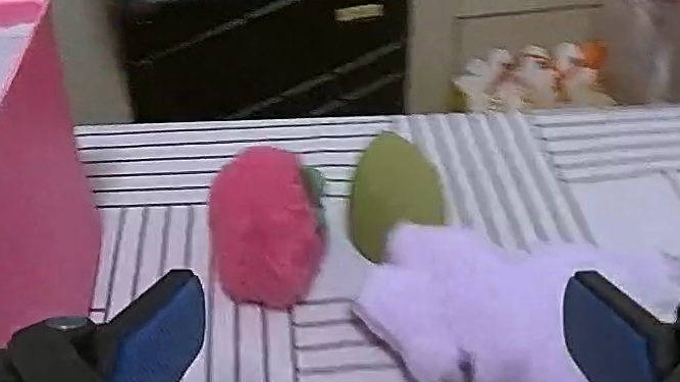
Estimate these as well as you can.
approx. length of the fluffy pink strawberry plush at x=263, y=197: 2.3 inches
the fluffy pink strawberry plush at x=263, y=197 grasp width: 1.6 inches
